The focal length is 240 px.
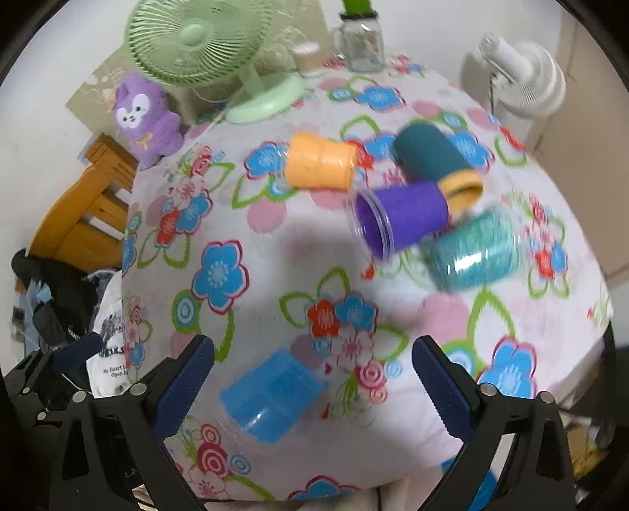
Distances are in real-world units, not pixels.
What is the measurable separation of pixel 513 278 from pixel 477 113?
291mm

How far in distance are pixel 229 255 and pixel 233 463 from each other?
0.840ft

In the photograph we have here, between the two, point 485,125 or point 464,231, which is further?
point 485,125

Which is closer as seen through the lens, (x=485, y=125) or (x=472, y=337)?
(x=472, y=337)

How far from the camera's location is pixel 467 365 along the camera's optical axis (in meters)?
0.184

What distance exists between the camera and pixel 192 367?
0.086 metres

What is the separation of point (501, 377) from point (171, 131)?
65.4 centimetres

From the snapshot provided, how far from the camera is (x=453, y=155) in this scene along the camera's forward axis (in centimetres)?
19.9

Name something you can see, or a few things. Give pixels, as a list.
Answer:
- blue cup (271, 395)
- white fan (518, 79)

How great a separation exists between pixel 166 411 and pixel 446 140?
0.313 m

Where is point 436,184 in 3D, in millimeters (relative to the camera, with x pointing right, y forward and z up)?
(118, 198, 80)

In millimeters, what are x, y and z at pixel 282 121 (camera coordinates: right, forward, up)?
(-51, 355, 251)

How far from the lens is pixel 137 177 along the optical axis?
1.440 ft

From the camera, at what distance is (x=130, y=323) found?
11.76 inches

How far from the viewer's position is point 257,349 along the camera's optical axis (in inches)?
9.50

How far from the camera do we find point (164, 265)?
1.034 ft

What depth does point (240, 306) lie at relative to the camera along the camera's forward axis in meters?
0.262
